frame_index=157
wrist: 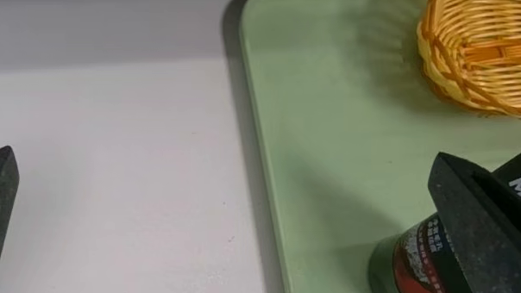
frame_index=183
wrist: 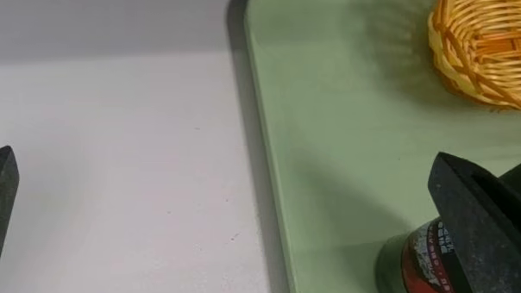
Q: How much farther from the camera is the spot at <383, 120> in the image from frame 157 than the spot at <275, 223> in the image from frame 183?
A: 5.2 cm
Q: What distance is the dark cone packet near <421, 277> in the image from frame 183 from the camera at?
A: 26.6 cm
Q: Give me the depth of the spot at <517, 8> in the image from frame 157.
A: 39.0 cm
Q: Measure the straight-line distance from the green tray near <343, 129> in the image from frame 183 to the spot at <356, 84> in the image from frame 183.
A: 3.0 cm
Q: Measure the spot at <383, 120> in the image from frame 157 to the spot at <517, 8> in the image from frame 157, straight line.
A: 12.2 cm
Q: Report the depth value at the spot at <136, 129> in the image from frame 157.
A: 30.0 cm
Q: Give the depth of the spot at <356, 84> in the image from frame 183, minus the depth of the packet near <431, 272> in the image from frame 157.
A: 7.7 cm
